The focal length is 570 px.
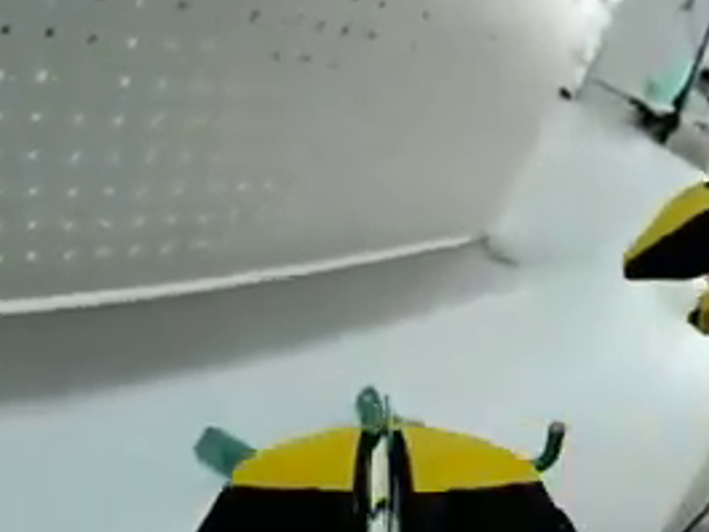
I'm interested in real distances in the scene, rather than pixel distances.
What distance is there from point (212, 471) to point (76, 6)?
0.282 m

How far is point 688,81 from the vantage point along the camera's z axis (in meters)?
2.094

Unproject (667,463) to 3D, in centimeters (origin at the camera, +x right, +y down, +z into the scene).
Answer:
(28.4, 19.7, 45.0)

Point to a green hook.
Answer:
(370, 413)

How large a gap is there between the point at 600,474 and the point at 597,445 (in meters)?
0.036

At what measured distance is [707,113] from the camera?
336.5 cm

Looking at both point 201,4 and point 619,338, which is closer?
point 201,4

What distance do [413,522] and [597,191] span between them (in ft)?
3.685

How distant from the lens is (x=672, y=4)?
420.5 centimetres

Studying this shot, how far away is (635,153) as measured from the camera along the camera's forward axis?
154.9 centimetres

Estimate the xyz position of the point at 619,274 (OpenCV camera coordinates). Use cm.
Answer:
(38.5, 2.3, 77.1)

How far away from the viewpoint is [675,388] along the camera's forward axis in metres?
0.557

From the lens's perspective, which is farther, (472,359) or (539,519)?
(472,359)

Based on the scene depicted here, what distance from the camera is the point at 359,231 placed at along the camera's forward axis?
549 mm

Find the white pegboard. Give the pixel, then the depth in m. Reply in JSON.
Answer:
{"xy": [145, 60], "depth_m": 0.308}

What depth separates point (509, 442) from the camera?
0.429m

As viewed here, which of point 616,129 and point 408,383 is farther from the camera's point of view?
point 616,129

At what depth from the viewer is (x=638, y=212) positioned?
104.9 cm

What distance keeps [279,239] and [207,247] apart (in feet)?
0.227
